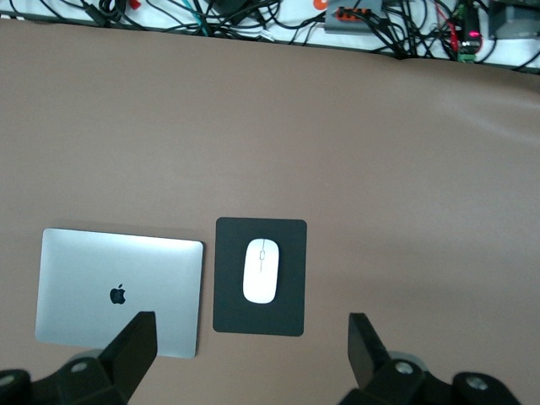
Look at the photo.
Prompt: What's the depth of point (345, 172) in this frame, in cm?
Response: 58.4 cm.

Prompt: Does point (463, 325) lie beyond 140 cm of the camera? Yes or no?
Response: No.

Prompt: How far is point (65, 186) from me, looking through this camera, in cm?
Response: 60.8 cm.

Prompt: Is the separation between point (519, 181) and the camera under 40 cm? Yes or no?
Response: No.

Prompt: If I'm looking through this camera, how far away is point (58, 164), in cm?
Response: 61.0 cm.

